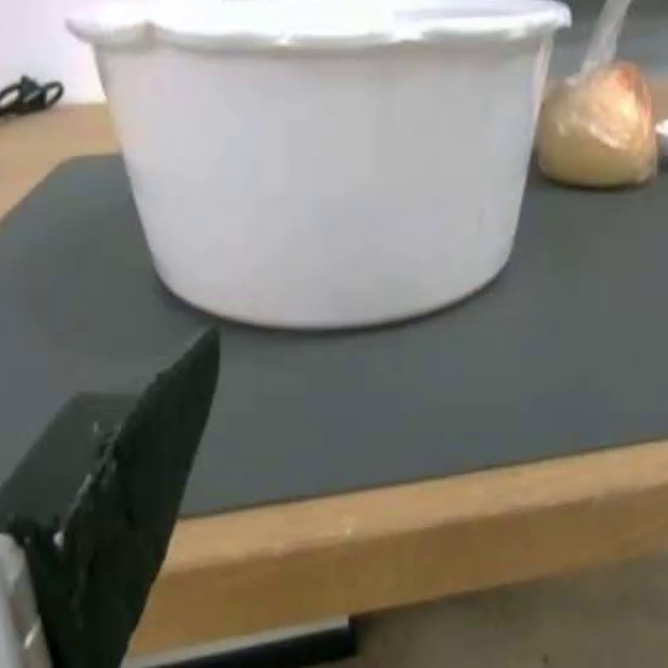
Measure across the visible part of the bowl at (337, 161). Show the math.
Actual size ≈ 17.5 cm
Endpoints: (124, 165), (530, 159)
Size in the image = √((530 - 124)² + (165 - 159)²) = 406 px
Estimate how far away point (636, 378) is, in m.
0.230
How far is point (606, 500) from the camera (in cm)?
19.2
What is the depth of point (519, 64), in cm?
23.0
